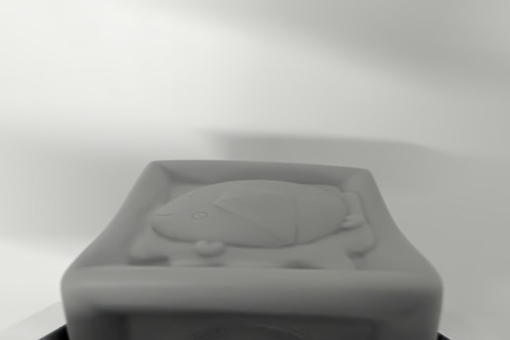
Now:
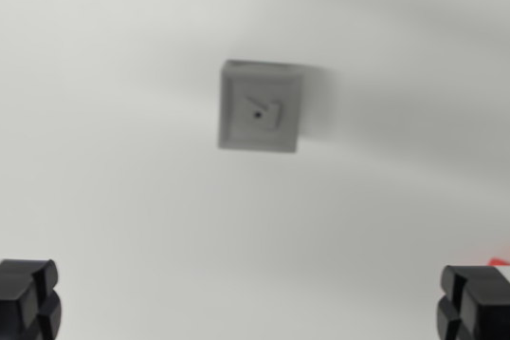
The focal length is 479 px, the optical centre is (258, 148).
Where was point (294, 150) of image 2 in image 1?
out of view
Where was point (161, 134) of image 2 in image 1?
[36, 287]
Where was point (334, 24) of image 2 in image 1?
[458, 31]
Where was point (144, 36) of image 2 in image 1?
out of view
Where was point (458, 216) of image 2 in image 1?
out of view
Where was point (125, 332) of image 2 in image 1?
out of view
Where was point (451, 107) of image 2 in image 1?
out of view
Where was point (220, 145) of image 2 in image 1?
out of view
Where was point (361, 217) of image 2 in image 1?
out of view
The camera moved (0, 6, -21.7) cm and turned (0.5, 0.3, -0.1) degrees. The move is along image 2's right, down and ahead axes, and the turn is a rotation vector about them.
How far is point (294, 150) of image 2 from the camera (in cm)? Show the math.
Match in image 1: out of view, so can't triangulate
Depth ≈ 32.8 cm
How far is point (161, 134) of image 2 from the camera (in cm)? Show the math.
Match in image 1: (36, 287)
Lens distortion: small
Corrected for the turn = (36, 287) rotated by (-0.5, -0.3, 0.1) degrees = (32, 291)
Parallax in y = 291 − 134 = 157 px
Pixels from centre = 291 − 148 = 143 px
Depth = (focal length × move down − pixels from centre × move ahead) ÷ parallax = (479 × 6 − 143 × (-21.7)) ÷ 157 = (2874 − (-3103.1)) ÷ 157 = 5977.1 ÷ 157 = 38.1 cm
